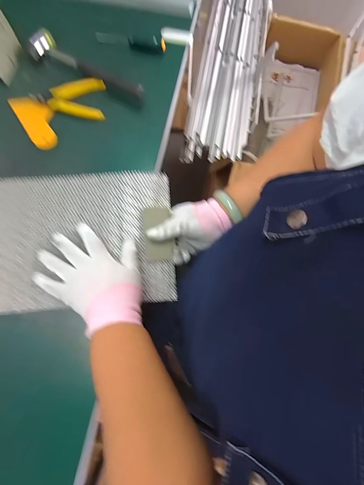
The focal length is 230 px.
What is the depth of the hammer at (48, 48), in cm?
41.7
